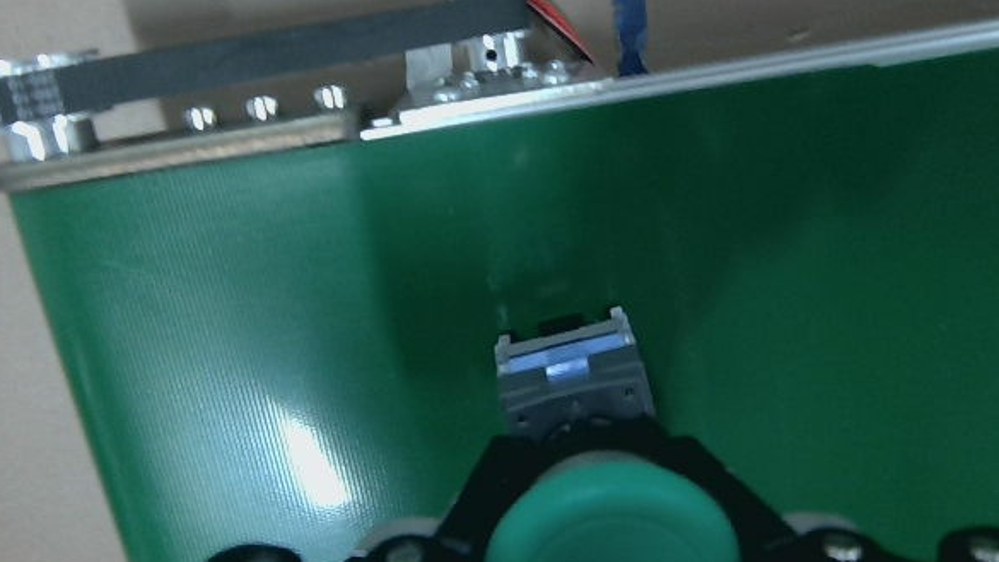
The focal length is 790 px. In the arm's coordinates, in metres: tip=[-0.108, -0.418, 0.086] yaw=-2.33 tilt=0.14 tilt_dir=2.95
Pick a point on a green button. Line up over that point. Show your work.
Green button: pixel (613, 530)
Going straight down, the gripper lands at: (575, 415)
Error right in the picture ≈ -0.002 m
Error up in the picture ≈ 0.016 m (measured in the arm's xy plane; from this camera angle, the point appears below the landing spot)
Picture right, in the arm's axes = (cos(yaw), sin(yaw)) = (cos(-2.33), sin(-2.33)) = (-0.688, -0.725)
Picture up, in the arm's axes = (-sin(yaw), cos(yaw)) = (0.725, -0.688)
Move = error right * picture right + error up * picture up = -0.002 * (-0.688, -0.725) + 0.016 * (0.725, -0.688) = (0.013, -0.010) m
Goal = tip + move = (-0.108, -0.418) + (0.013, -0.010) = (-0.095, -0.428) m
Distance to move = sqrt(0.013^2 + (-0.010)^2) = 0.016 m
Lined up to begin with (within 0.02 m)? 0.016 < 0.02, so yes
